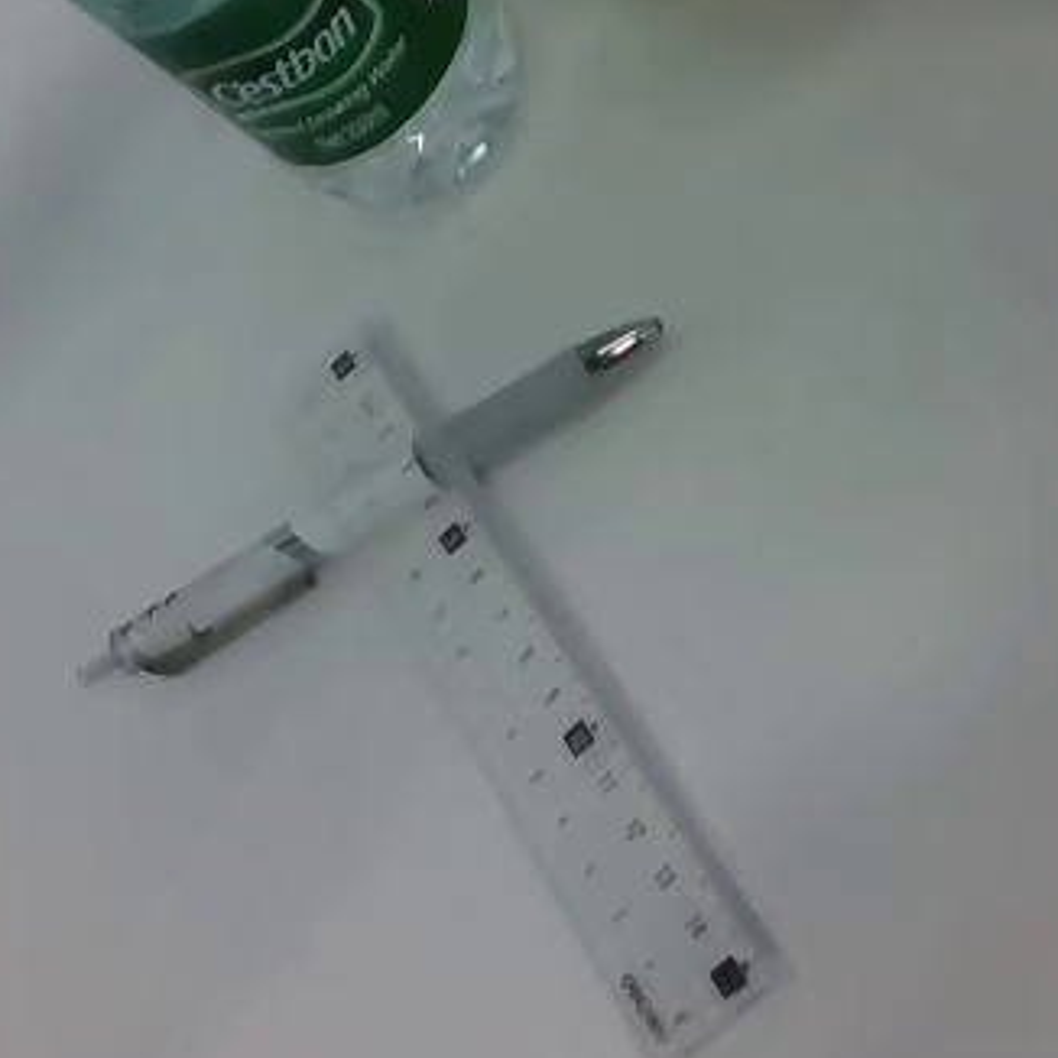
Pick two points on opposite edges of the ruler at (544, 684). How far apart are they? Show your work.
Physical span ≈ 3.0 cm
Edges: (462, 734), (592, 655)
Apparent span = √((592 − 462)² + (734 − 655)²) = 152 px
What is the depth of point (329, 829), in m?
0.38
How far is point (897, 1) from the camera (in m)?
0.39
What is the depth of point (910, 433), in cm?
34.8
